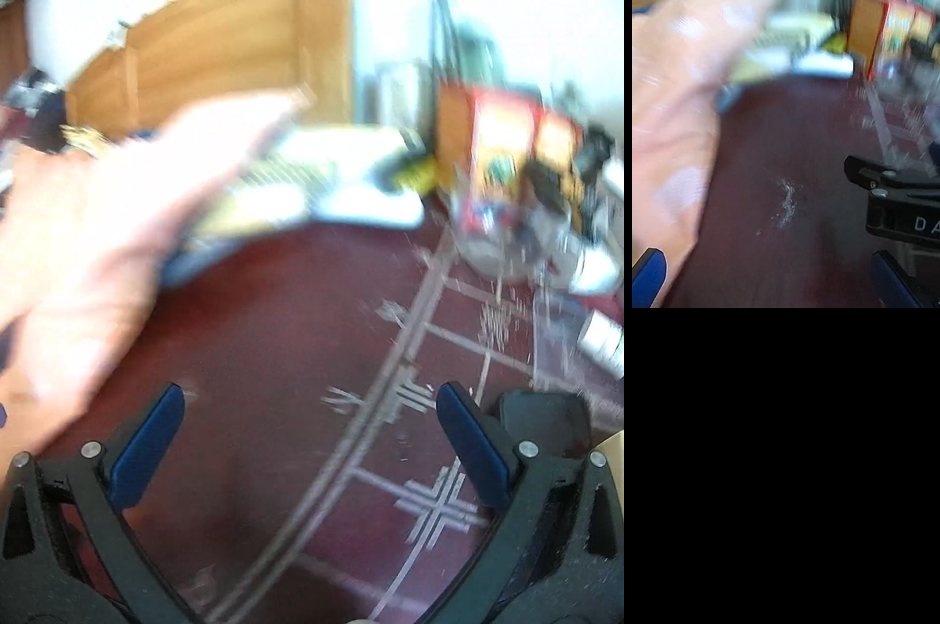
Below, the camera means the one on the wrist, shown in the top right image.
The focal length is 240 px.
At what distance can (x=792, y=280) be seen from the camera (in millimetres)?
124

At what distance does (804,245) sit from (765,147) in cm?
8.7

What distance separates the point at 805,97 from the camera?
0.840ft

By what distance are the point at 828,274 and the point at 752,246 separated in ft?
0.159

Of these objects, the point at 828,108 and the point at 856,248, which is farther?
the point at 828,108

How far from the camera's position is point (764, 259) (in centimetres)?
13.1

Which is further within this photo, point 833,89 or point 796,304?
point 833,89

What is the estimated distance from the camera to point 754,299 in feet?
0.375

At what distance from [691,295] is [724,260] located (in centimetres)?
2.9

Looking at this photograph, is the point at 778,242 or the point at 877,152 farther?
the point at 877,152

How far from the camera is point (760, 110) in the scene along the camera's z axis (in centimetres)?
23.3

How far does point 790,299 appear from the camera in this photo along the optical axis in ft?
0.380

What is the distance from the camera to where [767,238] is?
0.460 ft

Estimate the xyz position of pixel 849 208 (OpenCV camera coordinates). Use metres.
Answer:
(0.044, 0.037, 0.162)

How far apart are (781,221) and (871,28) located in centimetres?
21.9

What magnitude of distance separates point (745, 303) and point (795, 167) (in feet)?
0.340

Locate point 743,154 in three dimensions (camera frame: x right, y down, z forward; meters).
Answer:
(-0.033, 0.000, 0.188)

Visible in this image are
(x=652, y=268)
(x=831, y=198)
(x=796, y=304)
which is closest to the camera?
(x=652, y=268)

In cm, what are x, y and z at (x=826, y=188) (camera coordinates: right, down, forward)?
(2.9, 2.4, 17.1)

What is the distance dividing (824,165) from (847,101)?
10.5cm

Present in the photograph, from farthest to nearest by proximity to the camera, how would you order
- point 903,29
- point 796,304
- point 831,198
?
point 903,29 > point 831,198 > point 796,304

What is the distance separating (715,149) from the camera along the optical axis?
189 mm

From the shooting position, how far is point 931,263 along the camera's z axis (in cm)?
12.6
